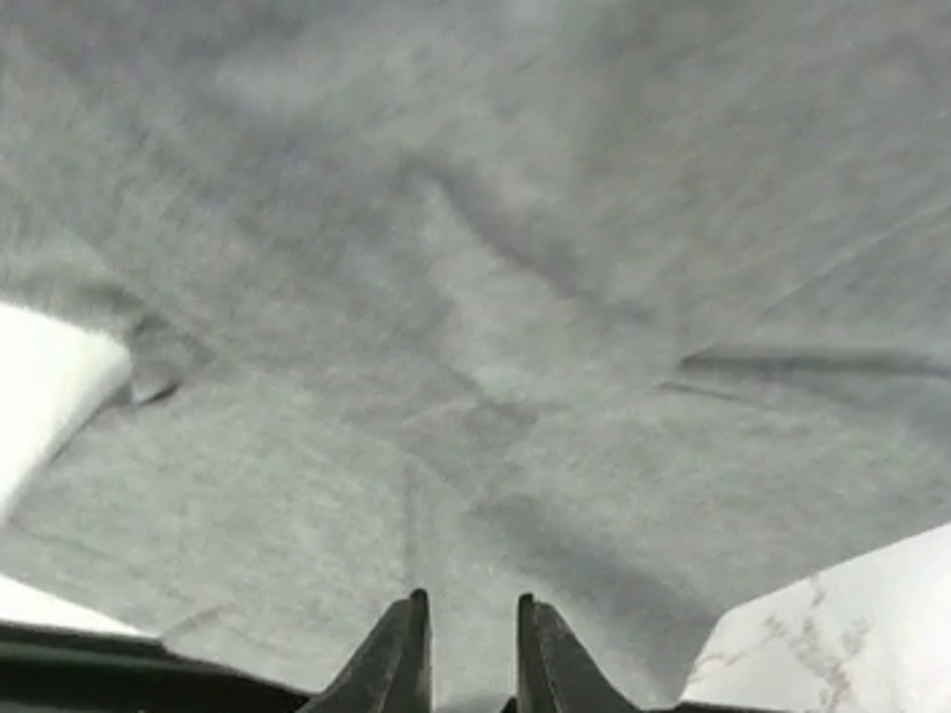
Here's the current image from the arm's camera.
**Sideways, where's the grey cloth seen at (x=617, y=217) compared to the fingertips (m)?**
0.028 to the right

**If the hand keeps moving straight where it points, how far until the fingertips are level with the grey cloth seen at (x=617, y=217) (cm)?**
8.9

